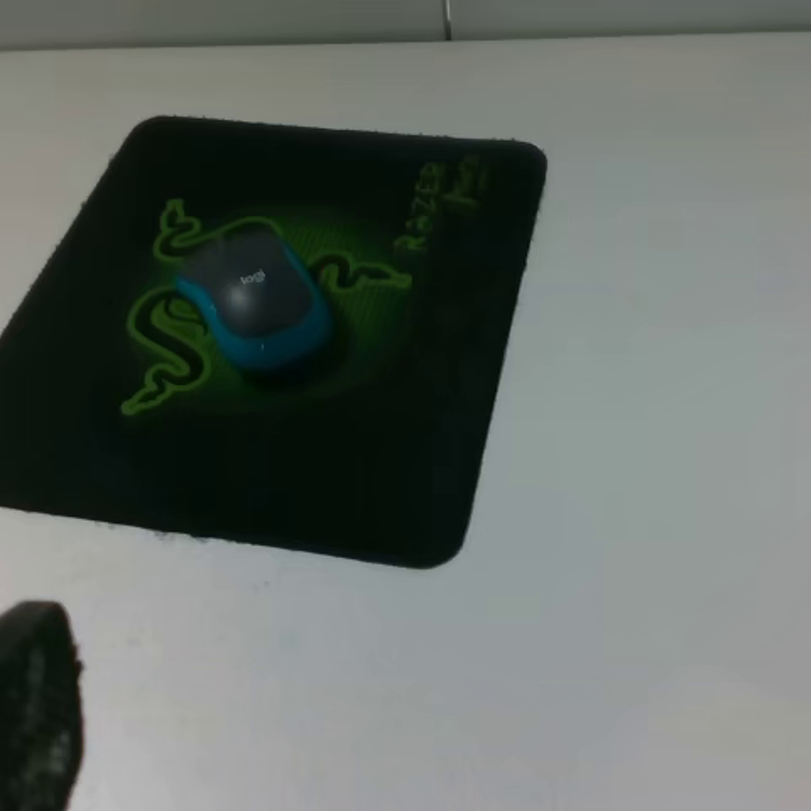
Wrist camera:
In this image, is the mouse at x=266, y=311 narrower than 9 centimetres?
yep

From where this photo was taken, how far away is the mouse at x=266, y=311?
That's 0.465 metres.

